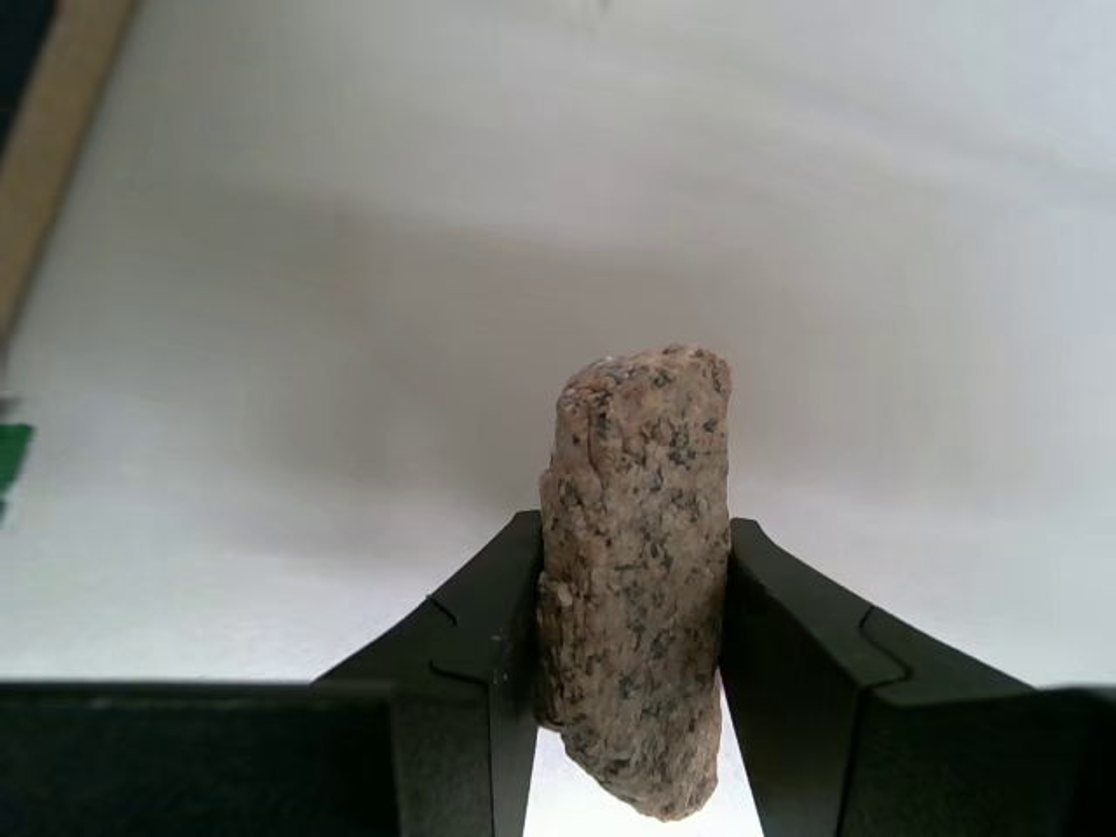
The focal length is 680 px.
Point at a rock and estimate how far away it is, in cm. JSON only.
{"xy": [633, 487], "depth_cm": 8.2}
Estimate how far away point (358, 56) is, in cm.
14.8
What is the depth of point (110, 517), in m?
0.136
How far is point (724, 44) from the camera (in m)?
0.154
